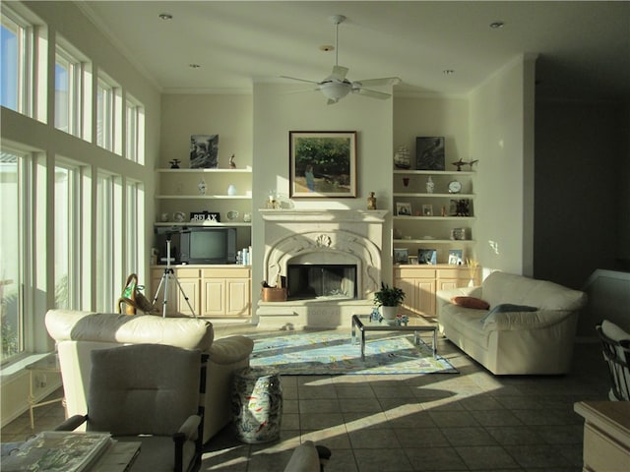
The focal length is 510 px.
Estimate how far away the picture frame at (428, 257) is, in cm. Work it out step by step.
Endpoints: (417, 256), (436, 256)
True span ≈ 32.3 cm
Span in pixels = 436 - 417 = 19 px
Depth = focal length × true span / span in pixels = 510 × 32.3 / 19 = 867.0 cm
